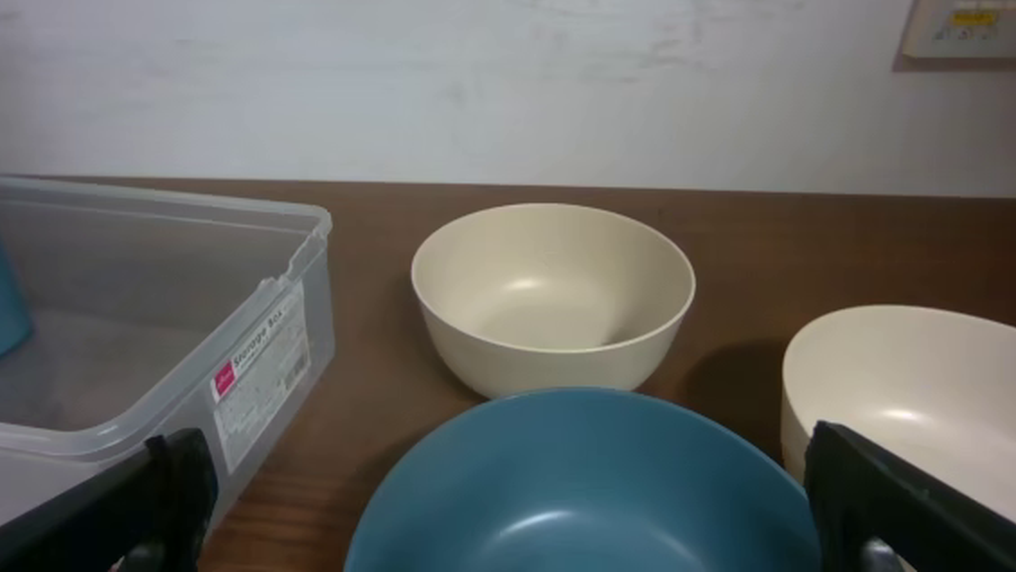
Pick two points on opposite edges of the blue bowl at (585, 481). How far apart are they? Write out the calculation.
Actual span ~ 15.2 cm
Edge pixels: (385, 480), (790, 480)
Span in pixels = 790 - 385 = 405 px
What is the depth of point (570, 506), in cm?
26.3
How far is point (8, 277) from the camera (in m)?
0.37
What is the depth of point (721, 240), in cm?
52.6
